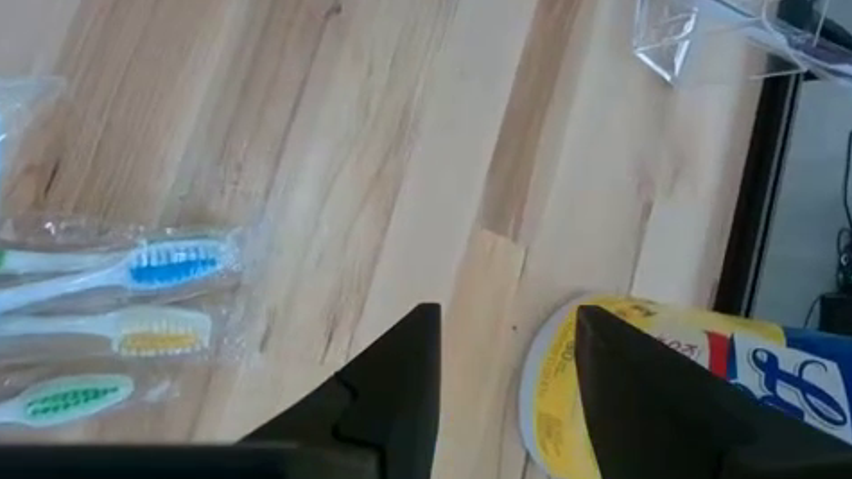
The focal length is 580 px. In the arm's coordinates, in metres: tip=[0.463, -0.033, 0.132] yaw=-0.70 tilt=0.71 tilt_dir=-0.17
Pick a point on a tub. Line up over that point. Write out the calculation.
Tub: pixel (831, 391)
Where the gripper would land: (261, 268)
Offset right in the image: about 0.150 m
Offset up in the image: about -0.040 m
Image right, in the arm's axes = (cos(yaw), sin(yaw)) = (cos(-0.70), sin(-0.70)) = (0.765, -0.644)
Image up, in the arm's axes = (-sin(yaw), cos(yaw)) = (0.644, 0.765)
Move = offset right * image right + offset up * image up = 0.150 * (0.765, -0.644) + (-0.040) * (0.644, 0.765) = (0.089, -0.127) m
Target = tip + move = (0.463, -0.033) + (0.089, -0.127) = (0.552, -0.160) m
Distance to move = sqrt(0.089^2 + (-0.127)^2) = 0.155 m
Lined up to begin with (within 0.02 m)? 0.155 >= 0.02, so no
